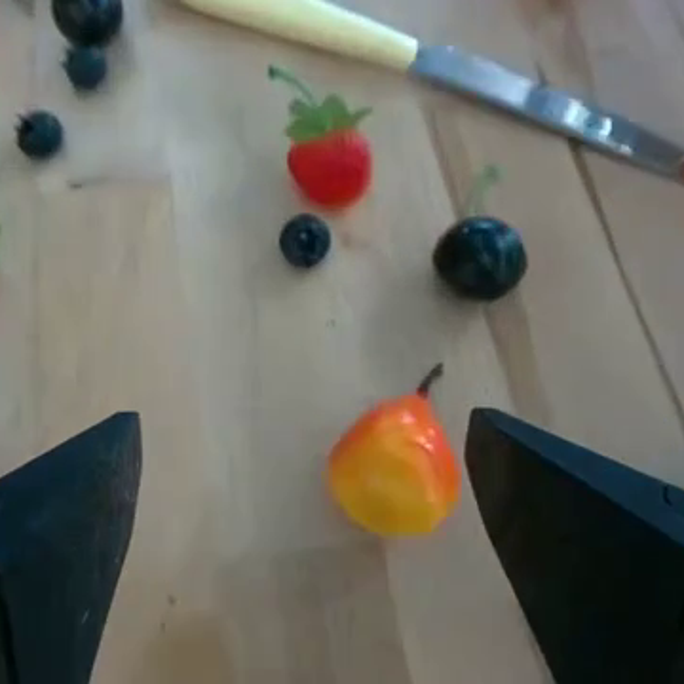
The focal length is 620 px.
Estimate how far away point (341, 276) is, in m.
0.187
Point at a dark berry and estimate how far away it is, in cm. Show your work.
Pixel: (483, 257)
Edges: (451, 227), (511, 287)
Span in pixels = √((511 - 451)² + (287 - 227)²) = 85 px
True span ≈ 2.3 cm
Depth = focal length · true span / span in pixels = 620 · 2.3 / 85 = 16.8 cm
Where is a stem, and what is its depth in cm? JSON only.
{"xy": [432, 379], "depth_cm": 17.5}
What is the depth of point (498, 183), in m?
0.197
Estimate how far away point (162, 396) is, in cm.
17.6
